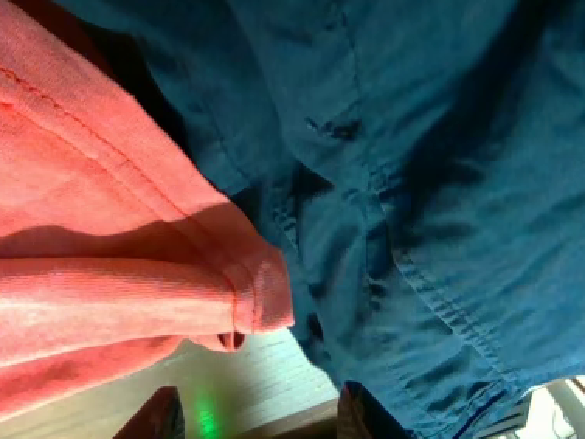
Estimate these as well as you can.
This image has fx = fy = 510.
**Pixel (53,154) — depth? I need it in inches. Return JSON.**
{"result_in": 5}

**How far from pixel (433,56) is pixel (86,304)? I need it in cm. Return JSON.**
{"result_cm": 12}

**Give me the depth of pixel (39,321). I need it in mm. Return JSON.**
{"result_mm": 151}

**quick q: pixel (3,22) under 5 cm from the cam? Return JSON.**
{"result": false}

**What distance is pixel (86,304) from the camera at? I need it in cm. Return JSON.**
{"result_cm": 15}

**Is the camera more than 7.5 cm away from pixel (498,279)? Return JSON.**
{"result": true}

